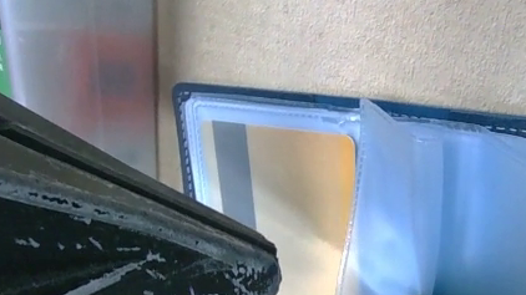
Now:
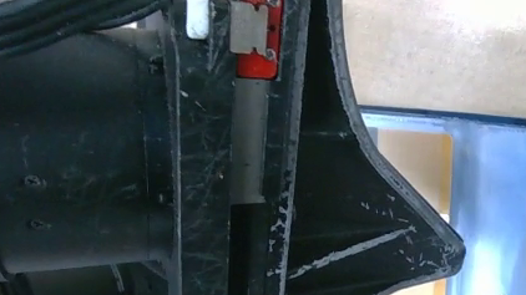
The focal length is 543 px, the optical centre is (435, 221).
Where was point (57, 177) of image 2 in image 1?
out of view
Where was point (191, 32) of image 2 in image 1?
out of view
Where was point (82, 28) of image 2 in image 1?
moved
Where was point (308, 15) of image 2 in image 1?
moved
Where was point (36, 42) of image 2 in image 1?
moved
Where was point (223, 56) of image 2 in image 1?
moved
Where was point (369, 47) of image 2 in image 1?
out of view
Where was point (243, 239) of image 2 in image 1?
moved
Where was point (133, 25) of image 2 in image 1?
out of view
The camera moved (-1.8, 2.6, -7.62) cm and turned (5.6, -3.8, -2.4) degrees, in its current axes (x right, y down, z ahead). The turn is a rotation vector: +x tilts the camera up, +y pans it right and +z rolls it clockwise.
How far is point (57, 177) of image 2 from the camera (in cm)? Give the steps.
In image 1: out of view, so can't triangulate
Depth by eye ≈ 10.5 cm
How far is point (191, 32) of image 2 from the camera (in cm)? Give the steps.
In image 1: out of view, so can't triangulate
Depth by eye ≈ 9.5 cm
